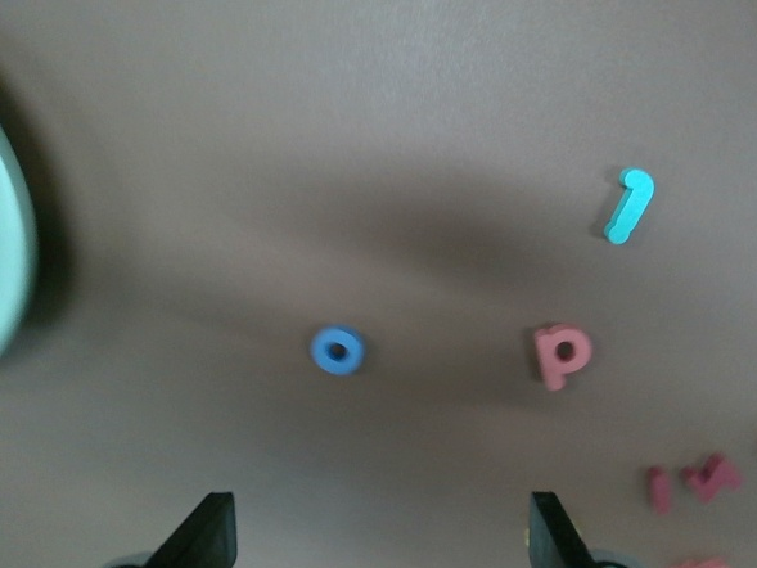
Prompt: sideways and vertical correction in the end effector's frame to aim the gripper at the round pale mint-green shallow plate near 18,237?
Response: Left: 16.1 centimetres, up: 9.1 centimetres.

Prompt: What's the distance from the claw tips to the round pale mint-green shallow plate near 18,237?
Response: Approximately 19.3 centimetres.

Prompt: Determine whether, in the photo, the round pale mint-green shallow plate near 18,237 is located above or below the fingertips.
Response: Above.

